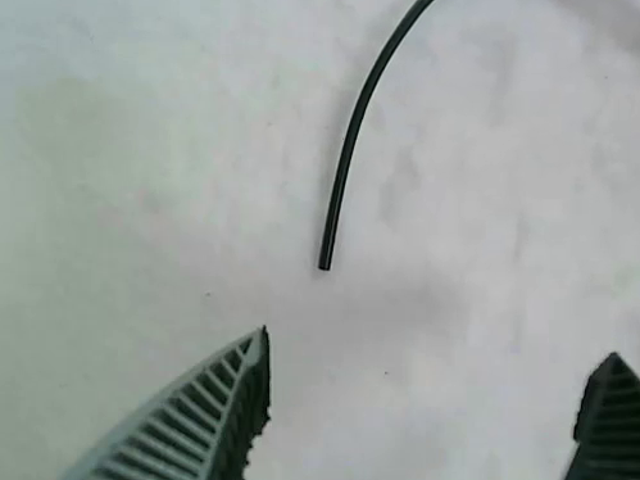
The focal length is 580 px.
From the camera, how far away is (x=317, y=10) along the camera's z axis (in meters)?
0.182

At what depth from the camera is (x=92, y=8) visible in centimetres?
19.3

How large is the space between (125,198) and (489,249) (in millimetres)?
111

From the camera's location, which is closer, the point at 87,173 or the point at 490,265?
the point at 490,265

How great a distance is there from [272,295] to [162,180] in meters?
0.051

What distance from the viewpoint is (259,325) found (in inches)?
6.63

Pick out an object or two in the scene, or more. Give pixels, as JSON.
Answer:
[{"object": "black cable", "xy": [325, 262]}]

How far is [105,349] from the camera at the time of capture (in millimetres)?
174

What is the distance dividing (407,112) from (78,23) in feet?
0.374

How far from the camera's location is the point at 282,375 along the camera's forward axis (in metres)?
0.165

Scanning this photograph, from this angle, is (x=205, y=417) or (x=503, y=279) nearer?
(x=205, y=417)

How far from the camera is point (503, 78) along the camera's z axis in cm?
17.0

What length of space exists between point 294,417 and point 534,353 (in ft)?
0.222

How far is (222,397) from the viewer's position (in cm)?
10.2

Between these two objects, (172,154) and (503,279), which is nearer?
(503,279)

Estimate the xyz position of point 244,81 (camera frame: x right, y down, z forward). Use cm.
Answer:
(-2.4, -5.0, 18.1)

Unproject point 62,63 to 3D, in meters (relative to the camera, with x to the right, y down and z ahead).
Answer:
(-0.086, -0.059, 0.192)

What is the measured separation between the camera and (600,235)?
0.521 ft
